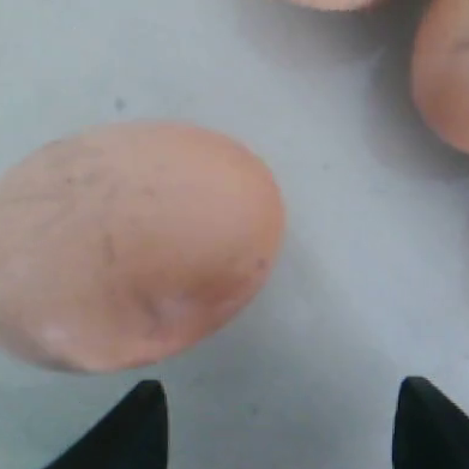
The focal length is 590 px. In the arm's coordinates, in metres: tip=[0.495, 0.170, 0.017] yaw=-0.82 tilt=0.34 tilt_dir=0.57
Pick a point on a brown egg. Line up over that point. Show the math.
Brown egg: pixel (130, 236)
Spot straight below the gripper: (281, 400)
Error right in the image: about -0.032 m
Error up in the image: about 0.037 m
Image right, in the arm's axes = (cos(yaw), sin(yaw)) = (cos(-0.82), sin(-0.82)) = (0.682, -0.731)
Image up, in the arm's axes = (-sin(yaw), cos(yaw)) = (0.731, 0.682)
Move = error right * image right + error up * image up = -0.032 * (0.682, -0.731) + 0.037 * (0.731, 0.682) = (0.005, 0.049) m
Goal = tip + move = (0.495, 0.170) + (0.005, 0.049) = (0.500, 0.219) m
Length of the move = sqrt(0.005^2 + 0.049^2) = 0.049 m
Lined up before the move (within 0.02 m)? 0.049 >= 0.02, so no
